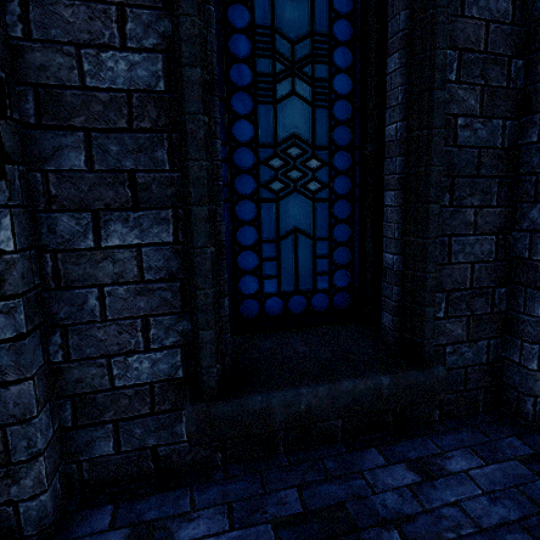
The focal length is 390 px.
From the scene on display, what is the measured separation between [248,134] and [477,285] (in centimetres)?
184

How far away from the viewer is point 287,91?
8.32 ft

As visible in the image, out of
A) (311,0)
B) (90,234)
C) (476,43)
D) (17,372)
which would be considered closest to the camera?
(17,372)

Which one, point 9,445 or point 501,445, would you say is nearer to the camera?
point 9,445

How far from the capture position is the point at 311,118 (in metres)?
2.59

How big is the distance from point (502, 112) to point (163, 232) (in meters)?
2.23

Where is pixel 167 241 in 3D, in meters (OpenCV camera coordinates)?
(-0.52, -0.15, 2.12)

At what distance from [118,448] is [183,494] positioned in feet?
1.42

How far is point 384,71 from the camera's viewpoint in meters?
2.41

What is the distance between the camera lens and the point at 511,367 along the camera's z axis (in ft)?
8.49

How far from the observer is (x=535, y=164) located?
90.3 inches

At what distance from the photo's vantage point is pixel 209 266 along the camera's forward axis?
1.90 meters

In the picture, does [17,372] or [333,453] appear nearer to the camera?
[17,372]

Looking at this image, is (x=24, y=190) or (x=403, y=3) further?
(x=403, y=3)

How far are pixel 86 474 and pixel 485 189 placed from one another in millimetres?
2919

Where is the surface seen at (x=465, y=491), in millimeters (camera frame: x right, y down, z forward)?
(1058, 1198, 1981)

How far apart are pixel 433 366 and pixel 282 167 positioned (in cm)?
160

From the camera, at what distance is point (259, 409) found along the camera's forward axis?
2.03 meters

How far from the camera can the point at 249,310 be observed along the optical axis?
2723 millimetres

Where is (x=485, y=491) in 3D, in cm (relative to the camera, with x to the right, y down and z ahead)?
(117, 120, 197)

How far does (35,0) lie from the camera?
6.08 feet

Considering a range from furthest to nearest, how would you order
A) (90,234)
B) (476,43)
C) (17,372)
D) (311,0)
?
(311,0)
(476,43)
(90,234)
(17,372)

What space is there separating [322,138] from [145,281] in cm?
148
